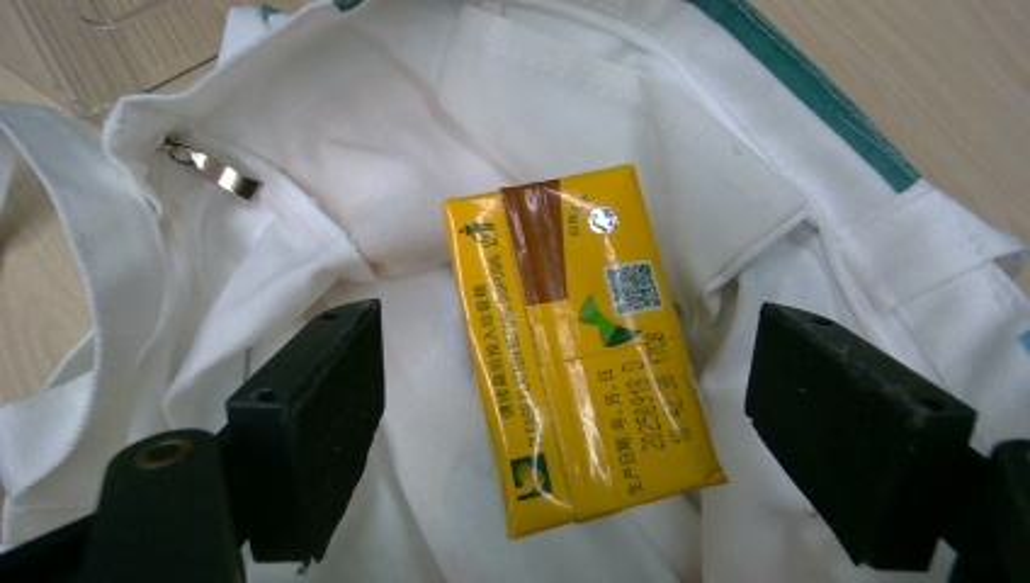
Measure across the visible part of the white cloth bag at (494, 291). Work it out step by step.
Physical size ~ 24.5 cm
Opposite edges: (88, 291), (1019, 291)
Size in the image = 1019 - 88 = 931 px
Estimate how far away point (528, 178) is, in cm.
19.6
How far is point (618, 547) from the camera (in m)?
0.187
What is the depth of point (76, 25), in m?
0.239
